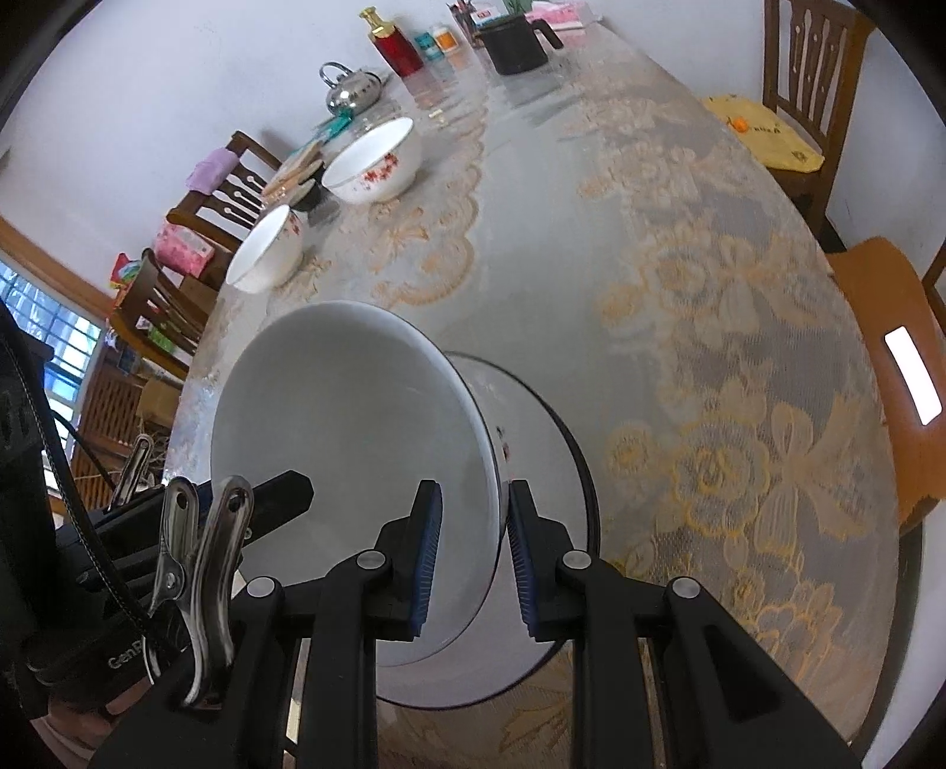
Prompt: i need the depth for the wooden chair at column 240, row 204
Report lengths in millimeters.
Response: 890 mm

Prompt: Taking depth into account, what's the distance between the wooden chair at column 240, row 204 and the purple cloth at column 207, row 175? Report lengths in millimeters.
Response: 171 mm

